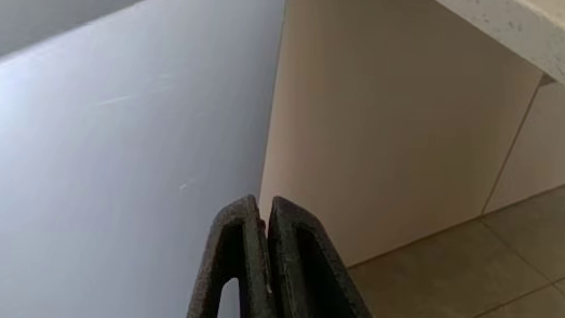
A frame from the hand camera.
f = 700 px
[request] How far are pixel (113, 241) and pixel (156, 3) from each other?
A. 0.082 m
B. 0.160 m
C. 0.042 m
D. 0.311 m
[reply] D.
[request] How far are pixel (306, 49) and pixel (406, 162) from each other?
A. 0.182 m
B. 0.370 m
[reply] B.
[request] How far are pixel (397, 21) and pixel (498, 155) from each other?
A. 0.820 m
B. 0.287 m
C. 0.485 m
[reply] C.
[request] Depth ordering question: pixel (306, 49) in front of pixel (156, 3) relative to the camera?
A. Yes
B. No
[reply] B.
